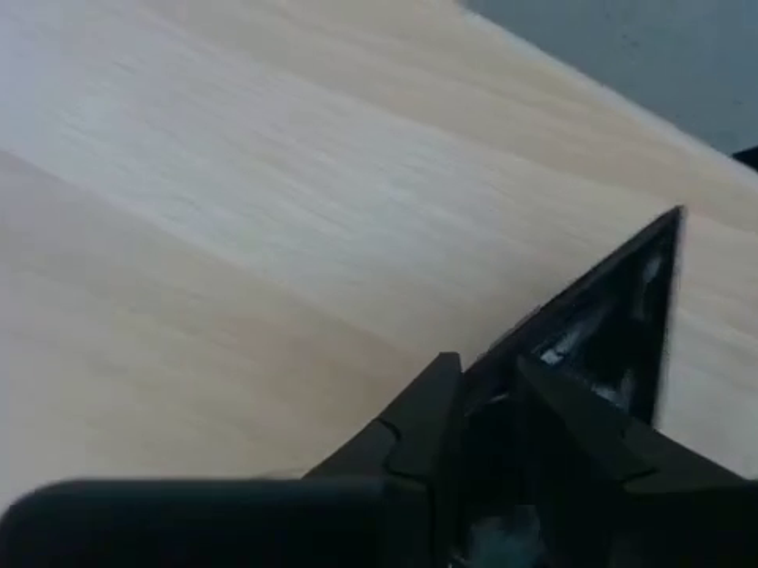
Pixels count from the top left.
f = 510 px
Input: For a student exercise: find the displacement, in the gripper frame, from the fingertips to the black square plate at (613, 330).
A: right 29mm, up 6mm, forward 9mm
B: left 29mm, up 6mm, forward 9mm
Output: A
